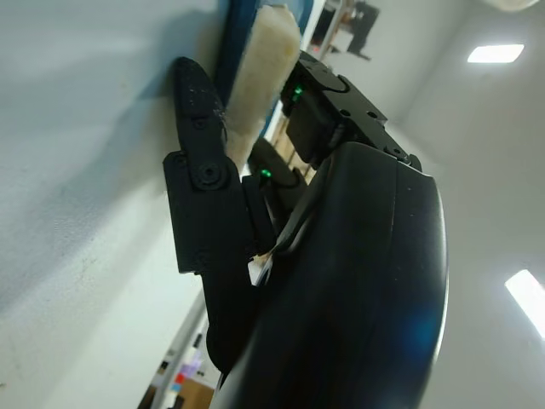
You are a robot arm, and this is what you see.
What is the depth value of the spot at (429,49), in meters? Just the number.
3.465
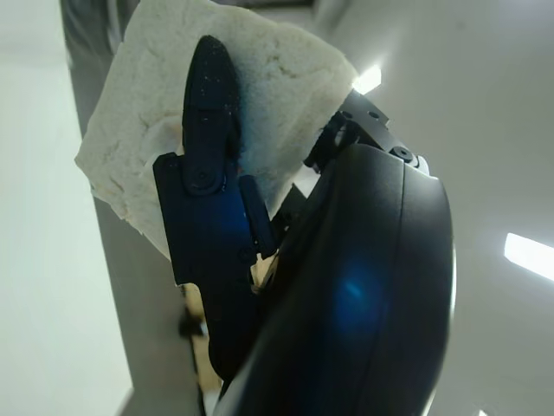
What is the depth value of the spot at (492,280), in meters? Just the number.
2.096
